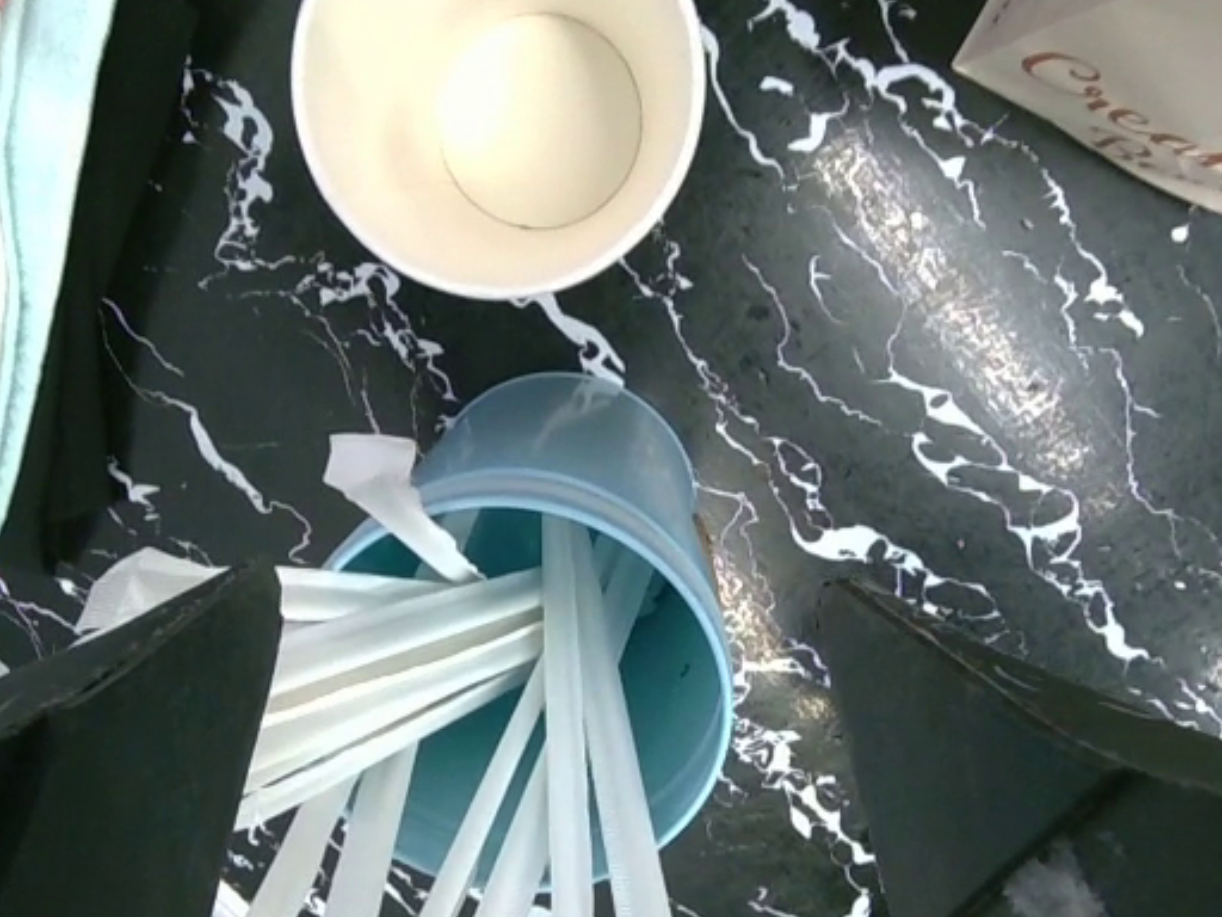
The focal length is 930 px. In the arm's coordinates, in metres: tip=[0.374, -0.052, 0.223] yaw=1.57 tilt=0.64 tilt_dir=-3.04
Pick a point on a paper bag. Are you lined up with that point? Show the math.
Paper bag: at (1153, 20)
Going straight down, the gripper lands at: (582, 486)
Gap right in the image ≈ 0.127 m
Gap up in the image ≈ 0.106 m
Image right, in the arm's axes = (cos(yaw), sin(yaw)) = (cos(1.57), sin(1.57)) = (0.001, 1.000)
Image up, in the arm's axes = (-sin(yaw), cos(yaw)) = (-1.000, 0.001)
Move = gap right × image right + gap up × image up = 0.127 × (0.001, 1.000) + 0.106 × (-1.000, 0.001) = (-0.106, 0.127) m
Target = tip + move = (0.374, -0.052) + (-0.106, 0.127) = (0.268, 0.075) m
Length of the move = √((-0.106)² + 0.127²) = 0.165 m
Lined up (within 0.02 m)? 0.165 ≥ 0.02, so no
